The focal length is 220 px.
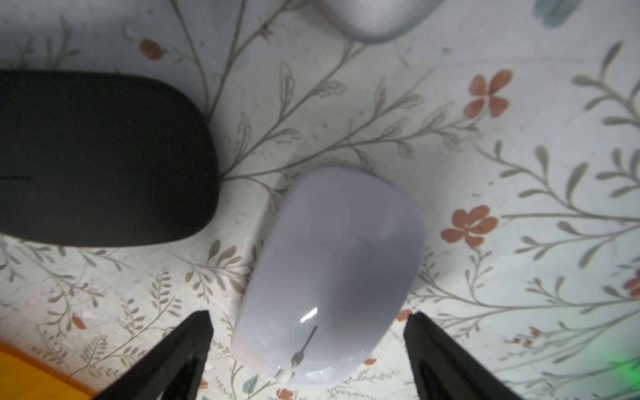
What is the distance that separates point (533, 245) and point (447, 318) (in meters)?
0.05

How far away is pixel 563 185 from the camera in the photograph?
0.08 m

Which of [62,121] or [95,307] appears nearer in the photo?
[62,121]

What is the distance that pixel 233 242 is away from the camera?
0.340ft

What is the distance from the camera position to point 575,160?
0.259ft

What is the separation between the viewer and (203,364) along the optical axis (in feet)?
0.30

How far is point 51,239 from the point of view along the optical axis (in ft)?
0.30

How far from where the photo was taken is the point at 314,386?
0.370 feet

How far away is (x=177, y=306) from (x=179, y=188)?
0.08m

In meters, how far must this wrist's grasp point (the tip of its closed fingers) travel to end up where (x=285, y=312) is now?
0.01

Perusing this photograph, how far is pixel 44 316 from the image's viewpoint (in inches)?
5.27

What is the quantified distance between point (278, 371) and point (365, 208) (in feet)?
0.28

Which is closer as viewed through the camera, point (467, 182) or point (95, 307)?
point (467, 182)

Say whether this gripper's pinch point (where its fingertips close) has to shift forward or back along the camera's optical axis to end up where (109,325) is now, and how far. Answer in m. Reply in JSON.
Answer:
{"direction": "forward", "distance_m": 0.037}

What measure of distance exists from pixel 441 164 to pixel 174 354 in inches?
4.30

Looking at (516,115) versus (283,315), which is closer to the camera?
(516,115)

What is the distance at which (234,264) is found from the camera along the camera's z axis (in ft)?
0.36

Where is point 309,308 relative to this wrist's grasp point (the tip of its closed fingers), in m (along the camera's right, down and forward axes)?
(-0.001, -0.007, -0.001)

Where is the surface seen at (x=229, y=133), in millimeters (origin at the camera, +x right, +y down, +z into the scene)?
(-31, -22, 85)

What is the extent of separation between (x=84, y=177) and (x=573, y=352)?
9.00 inches

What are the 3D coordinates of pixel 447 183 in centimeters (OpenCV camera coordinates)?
(5.2, -0.4, 8.6)

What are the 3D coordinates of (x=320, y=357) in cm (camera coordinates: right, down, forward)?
(0.4, 6.9, 10.2)

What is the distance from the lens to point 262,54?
7.4cm

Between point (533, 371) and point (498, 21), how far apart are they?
159mm

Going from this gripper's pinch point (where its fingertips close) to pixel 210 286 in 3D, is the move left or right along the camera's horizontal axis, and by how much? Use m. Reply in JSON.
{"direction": "left", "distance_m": 0.052}
